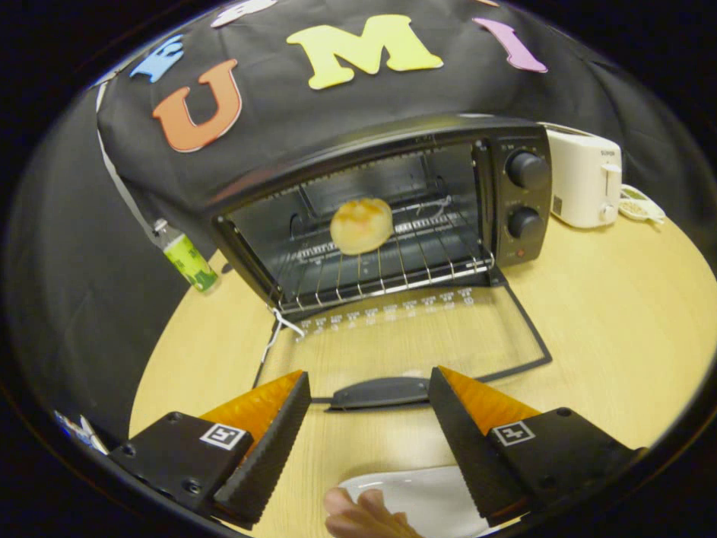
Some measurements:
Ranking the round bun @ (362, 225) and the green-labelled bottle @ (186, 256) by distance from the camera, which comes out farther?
the green-labelled bottle
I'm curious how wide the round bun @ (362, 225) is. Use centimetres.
6.6 cm
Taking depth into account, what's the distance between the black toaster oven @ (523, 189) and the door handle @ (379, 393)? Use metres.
0.228 m
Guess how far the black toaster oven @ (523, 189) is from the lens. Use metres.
0.175 m
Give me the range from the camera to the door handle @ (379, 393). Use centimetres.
15.4 cm
